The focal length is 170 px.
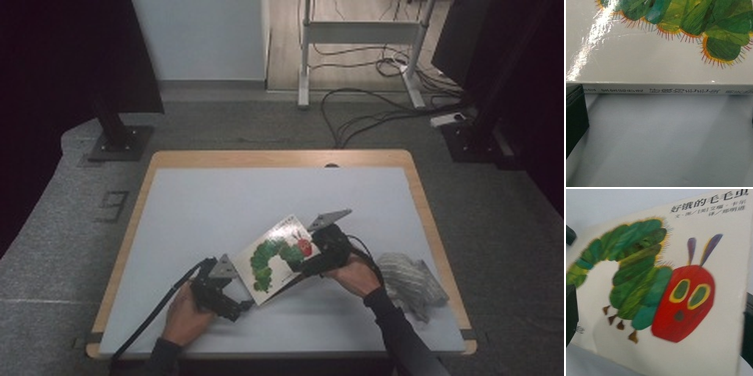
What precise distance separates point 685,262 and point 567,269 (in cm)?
13.2

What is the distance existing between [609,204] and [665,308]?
21.3 centimetres

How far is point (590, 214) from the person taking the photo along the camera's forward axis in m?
0.236

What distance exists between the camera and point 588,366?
138 mm

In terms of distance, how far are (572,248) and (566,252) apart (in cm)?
2.7

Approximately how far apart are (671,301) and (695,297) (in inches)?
0.45

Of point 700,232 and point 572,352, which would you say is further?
point 572,352

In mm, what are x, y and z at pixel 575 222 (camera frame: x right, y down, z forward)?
(-118, -86, 232)

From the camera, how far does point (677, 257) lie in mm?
102

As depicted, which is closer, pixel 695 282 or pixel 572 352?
pixel 695 282

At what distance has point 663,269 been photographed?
10.2cm

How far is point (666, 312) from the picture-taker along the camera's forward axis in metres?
0.088

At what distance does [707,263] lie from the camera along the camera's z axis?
0.299 feet

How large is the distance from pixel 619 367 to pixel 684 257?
0.102 meters

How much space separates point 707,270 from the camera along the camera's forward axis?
89mm

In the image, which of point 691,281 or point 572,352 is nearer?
point 691,281

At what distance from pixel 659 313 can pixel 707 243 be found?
0.045 metres

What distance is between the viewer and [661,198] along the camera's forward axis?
0.238m

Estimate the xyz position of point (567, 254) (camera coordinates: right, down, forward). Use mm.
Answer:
(-106, -33, 186)

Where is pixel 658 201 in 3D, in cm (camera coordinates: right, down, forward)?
(-0.2, -10.9, 23.6)

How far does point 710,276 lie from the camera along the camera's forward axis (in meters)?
0.087
